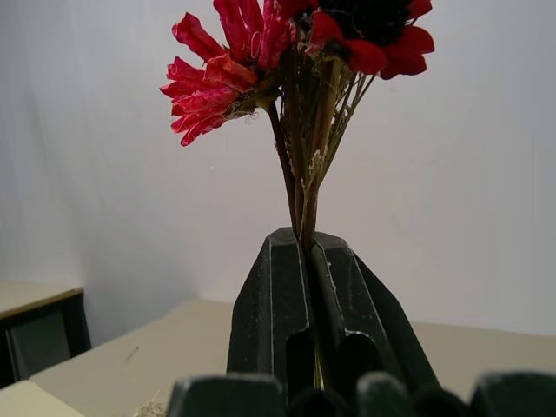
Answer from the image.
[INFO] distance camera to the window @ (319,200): Not found.
[INFO] depth order the spot at pixel (400,168) vs the spot at pixel (256,72) - farther: The spot at pixel (400,168).
[INFO] camera-to-spot at pixel (161,398) distance: 47.3cm.
[INFO] the stems @ (305,221) depth estimate: 8.9cm.
